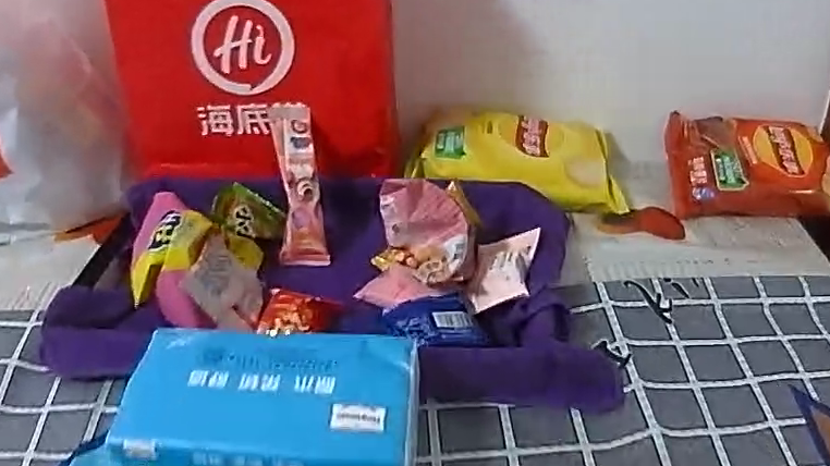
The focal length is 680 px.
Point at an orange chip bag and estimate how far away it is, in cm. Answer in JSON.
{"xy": [727, 161], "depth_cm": 57.6}
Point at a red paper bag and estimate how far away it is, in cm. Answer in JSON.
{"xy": [242, 0], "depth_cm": 45.0}
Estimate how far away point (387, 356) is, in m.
0.35
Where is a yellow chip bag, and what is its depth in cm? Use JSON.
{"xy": [557, 157], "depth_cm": 57.2}
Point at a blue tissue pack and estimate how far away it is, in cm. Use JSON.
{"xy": [303, 422], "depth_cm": 31.1}
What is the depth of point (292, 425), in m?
0.31
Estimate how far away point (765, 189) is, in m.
0.57
